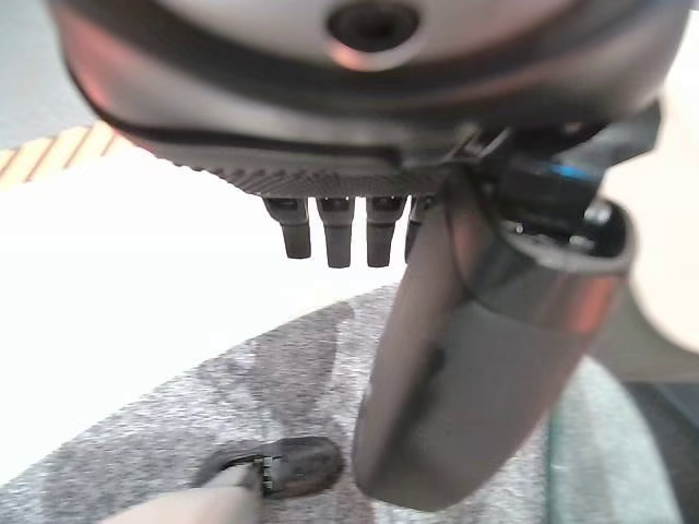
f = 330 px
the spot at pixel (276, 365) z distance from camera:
455mm.
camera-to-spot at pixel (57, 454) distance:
381mm.
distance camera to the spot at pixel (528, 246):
43mm.
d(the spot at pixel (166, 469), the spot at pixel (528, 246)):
497mm.
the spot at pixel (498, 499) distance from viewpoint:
466mm.
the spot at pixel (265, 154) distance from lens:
64mm.
